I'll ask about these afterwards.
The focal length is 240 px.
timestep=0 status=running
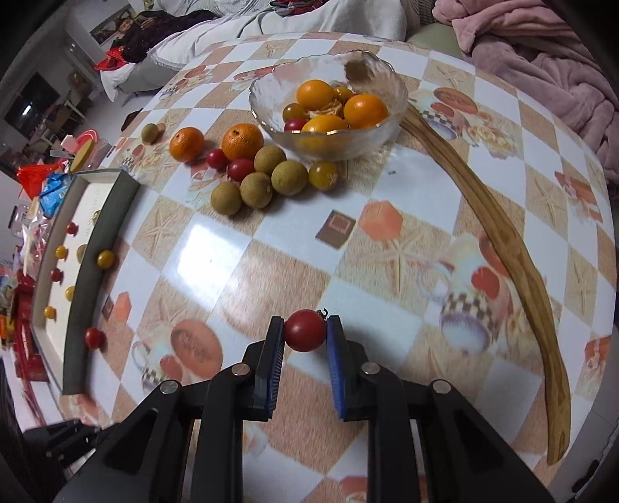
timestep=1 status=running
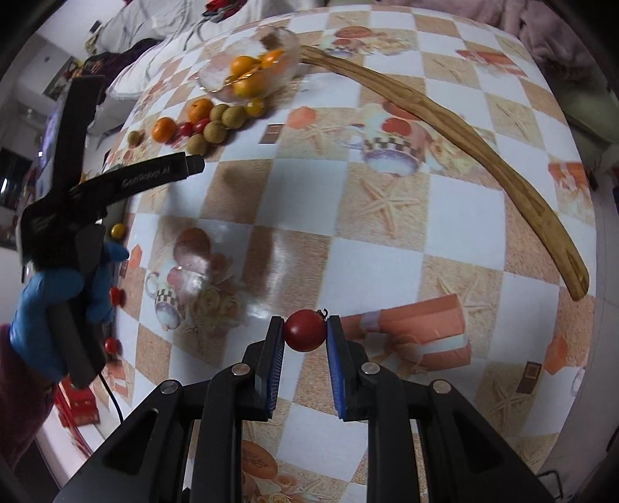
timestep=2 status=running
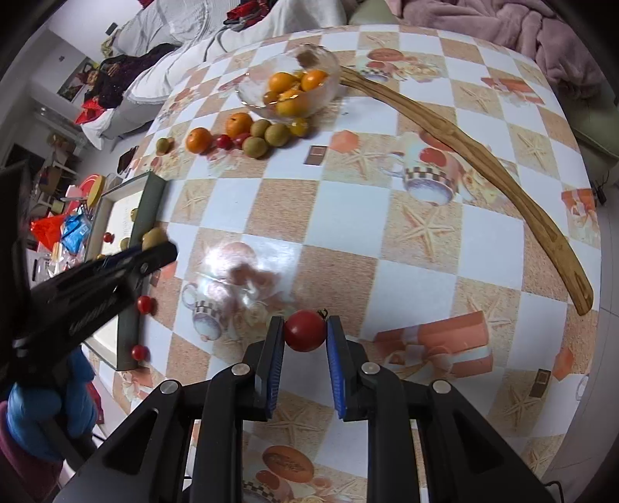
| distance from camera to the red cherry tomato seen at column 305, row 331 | 109 millimeters |
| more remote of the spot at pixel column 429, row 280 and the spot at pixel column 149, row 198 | the spot at pixel column 149, row 198 |
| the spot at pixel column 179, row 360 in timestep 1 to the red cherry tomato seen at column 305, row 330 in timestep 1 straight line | 163 millimeters |
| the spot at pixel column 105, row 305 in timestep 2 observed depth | 87 millimeters |
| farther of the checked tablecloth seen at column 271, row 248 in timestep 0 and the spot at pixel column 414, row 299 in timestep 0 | the checked tablecloth seen at column 271, row 248 in timestep 0 |
